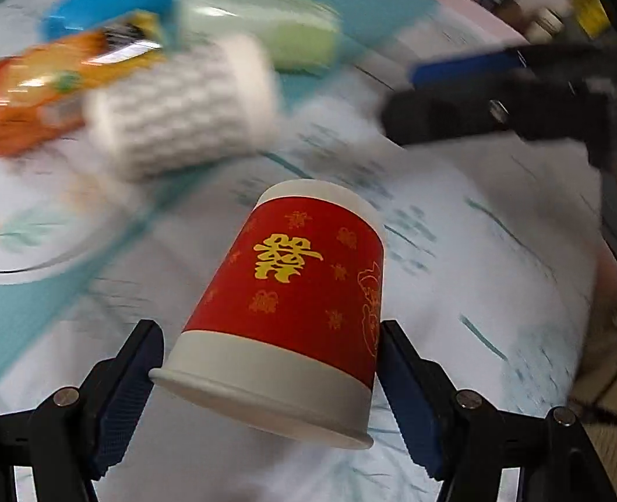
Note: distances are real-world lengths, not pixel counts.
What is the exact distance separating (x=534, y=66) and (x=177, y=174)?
199 mm

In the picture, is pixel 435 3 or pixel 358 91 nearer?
pixel 358 91

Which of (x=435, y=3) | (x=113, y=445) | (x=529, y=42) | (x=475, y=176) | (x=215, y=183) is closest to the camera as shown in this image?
(x=113, y=445)

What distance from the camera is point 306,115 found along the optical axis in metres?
0.229

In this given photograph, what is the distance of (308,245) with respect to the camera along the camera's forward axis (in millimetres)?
105

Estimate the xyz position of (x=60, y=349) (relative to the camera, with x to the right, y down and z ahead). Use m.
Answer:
(-0.115, 0.049, 0.136)

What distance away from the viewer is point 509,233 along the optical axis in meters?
0.225

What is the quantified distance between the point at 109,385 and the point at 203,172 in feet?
0.466

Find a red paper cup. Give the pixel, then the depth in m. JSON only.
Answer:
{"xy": [301, 298], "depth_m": 0.093}

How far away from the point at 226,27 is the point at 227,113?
0.087 metres

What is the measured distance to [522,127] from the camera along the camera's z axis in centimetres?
8.3

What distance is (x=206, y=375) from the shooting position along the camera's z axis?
0.078 metres

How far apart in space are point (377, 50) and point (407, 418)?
0.303 meters

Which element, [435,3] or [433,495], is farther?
[435,3]

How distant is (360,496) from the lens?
0.138 metres

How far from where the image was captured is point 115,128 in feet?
0.455

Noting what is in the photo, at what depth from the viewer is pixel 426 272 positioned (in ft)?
0.642

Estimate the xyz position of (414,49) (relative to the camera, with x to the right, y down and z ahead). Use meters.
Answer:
(0.111, -0.196, 0.304)
